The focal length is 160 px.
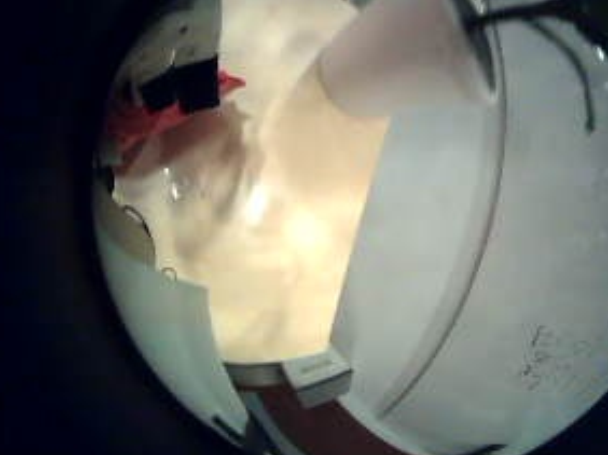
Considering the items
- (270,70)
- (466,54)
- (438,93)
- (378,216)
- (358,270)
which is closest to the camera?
(466,54)

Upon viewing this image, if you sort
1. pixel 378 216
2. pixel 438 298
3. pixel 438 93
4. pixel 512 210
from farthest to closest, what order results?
pixel 378 216 → pixel 438 298 → pixel 512 210 → pixel 438 93

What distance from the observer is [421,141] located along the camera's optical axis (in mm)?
546

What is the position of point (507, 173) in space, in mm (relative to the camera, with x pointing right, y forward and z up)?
(639, 213, 143)

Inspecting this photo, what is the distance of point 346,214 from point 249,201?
0.526ft

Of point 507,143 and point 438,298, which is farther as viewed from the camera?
point 438,298

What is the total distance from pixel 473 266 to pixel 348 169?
573 mm

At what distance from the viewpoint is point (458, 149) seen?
0.383m

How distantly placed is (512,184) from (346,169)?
576 millimetres

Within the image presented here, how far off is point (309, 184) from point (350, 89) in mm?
148

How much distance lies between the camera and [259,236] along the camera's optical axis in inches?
10.16

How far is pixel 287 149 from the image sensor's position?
226mm

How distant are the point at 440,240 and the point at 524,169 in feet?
1.416

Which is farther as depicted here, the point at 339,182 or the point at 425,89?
the point at 339,182

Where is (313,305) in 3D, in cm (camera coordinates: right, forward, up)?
(0.9, 33.4, -15.6)

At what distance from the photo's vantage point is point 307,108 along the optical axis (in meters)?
0.209

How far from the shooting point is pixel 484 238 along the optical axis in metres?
0.323

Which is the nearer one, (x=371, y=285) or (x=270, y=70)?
(x=270, y=70)

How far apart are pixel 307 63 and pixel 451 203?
64.9cm

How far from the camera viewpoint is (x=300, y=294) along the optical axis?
1.033 feet

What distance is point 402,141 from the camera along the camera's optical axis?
656 mm

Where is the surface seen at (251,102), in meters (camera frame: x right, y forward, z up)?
(-0.088, 0.189, 0.154)

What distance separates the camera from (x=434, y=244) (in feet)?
1.674
